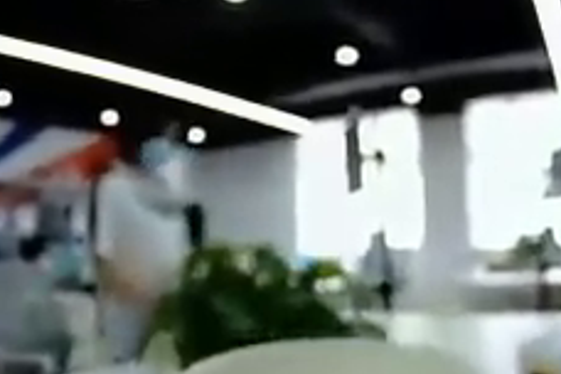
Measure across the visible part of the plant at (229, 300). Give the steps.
Physical size ≈ 31.3 cm
Endpoints: (157, 313), (351, 279)
Size in the image = √((351 - 157)² + (313 - 279)²) = 197 px
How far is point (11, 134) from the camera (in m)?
4.968
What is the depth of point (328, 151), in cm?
622.5
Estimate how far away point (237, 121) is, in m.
6.624
